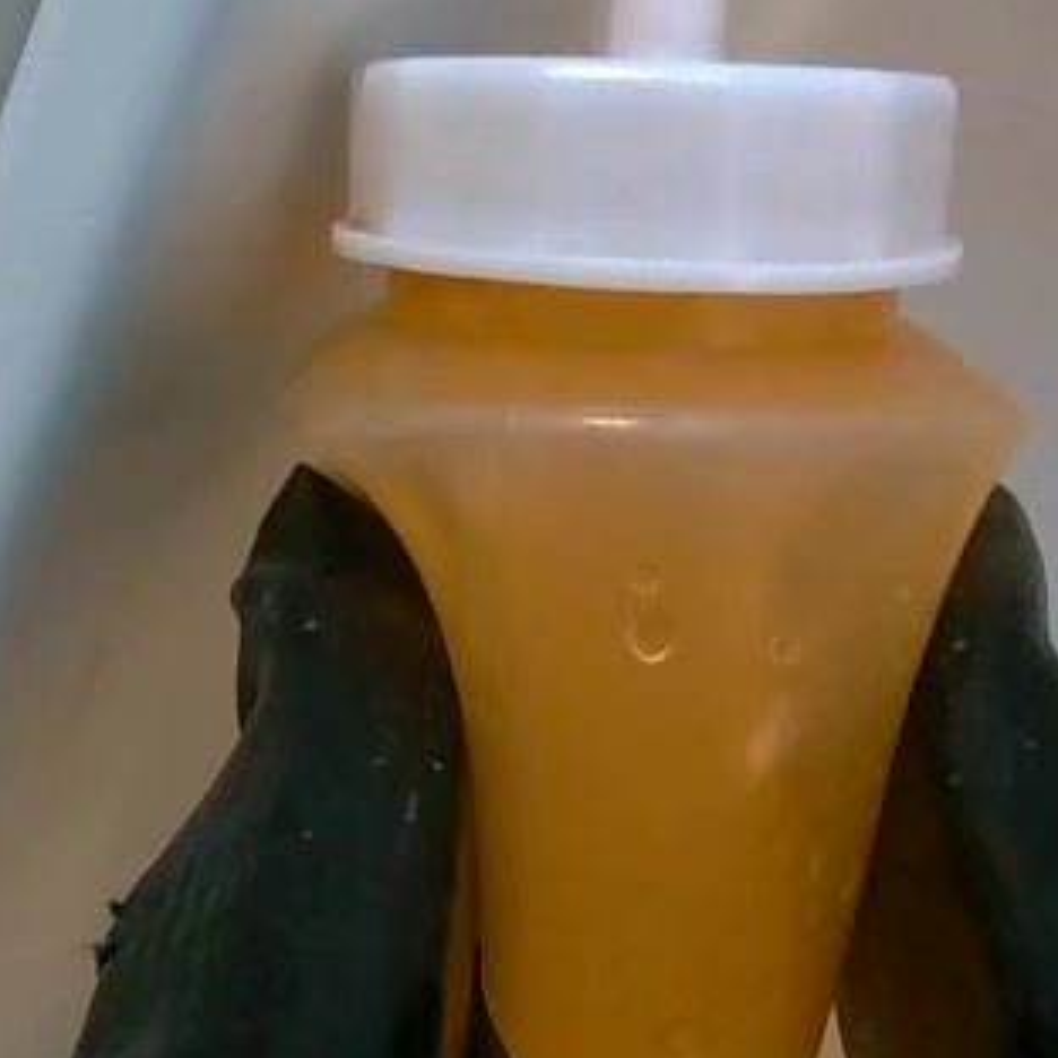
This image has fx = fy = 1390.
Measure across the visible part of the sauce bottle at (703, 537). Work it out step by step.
Actual size ≈ 3.0 cm
Endpoints: (428, 587), (989, 486)
Apparent size = √((989 − 428)² + (587 − 486)²) = 570 px
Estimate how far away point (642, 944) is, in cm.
7.3
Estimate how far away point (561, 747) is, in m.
0.07
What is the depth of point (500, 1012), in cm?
7.7
